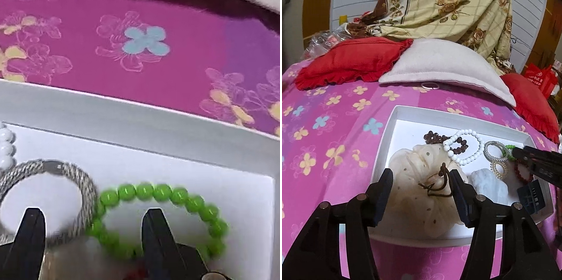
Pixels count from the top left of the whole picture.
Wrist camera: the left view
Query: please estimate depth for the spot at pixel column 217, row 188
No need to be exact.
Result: Approximately 18 centimeters.
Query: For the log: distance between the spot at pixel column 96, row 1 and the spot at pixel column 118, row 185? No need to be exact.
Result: Approximately 18 centimeters.
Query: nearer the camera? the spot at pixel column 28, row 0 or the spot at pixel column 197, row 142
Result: The spot at pixel column 197, row 142.
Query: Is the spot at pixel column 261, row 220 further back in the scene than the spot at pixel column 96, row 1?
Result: No.
